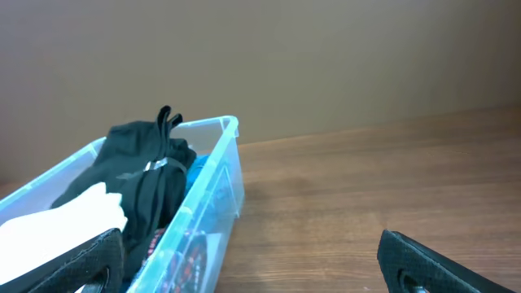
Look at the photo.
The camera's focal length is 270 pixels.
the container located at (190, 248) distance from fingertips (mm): 174
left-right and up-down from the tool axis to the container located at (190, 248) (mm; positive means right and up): [-63, -118]
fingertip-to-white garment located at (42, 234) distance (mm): 273
